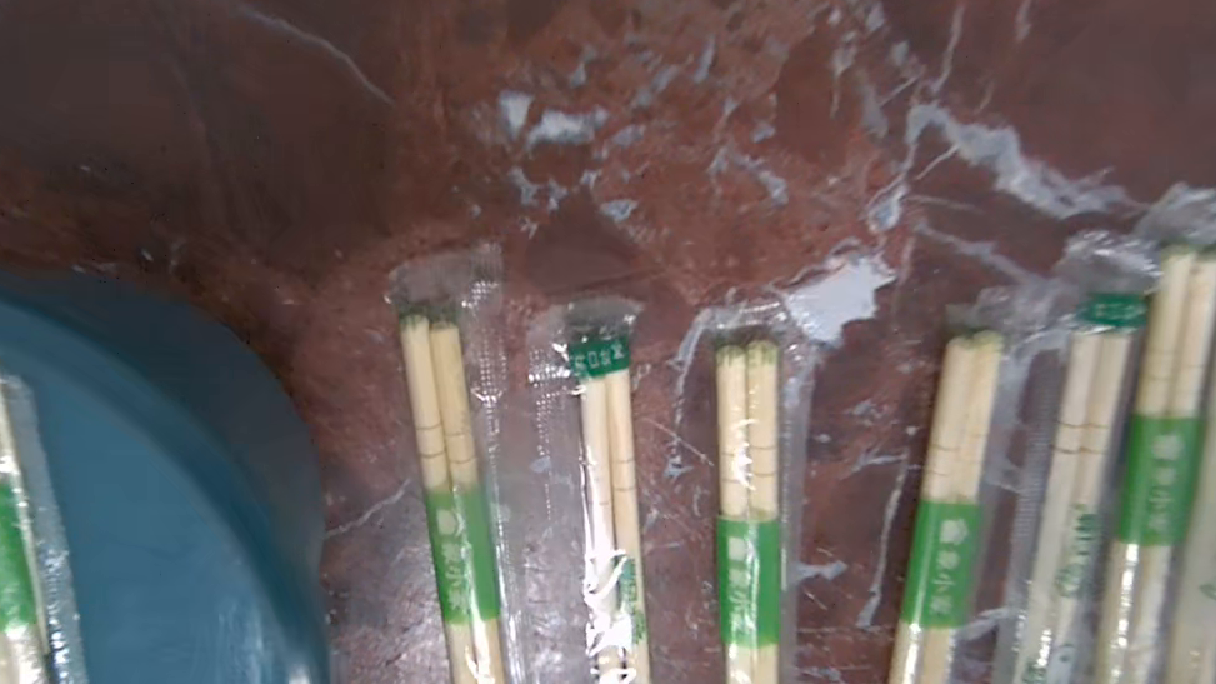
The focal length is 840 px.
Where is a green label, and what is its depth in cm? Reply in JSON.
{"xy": [1161, 459], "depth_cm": 17.2}
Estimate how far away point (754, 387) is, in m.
0.162
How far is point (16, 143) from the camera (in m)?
0.145
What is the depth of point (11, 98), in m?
0.143
